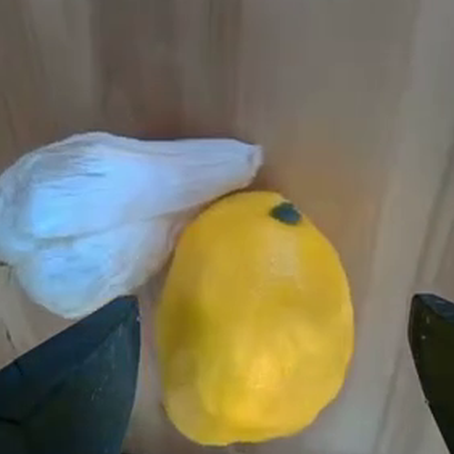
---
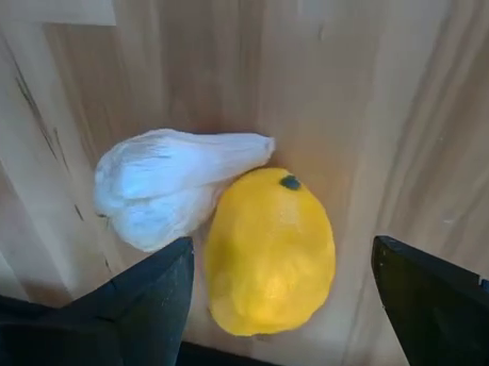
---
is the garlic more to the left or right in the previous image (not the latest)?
left
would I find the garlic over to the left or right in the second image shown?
left
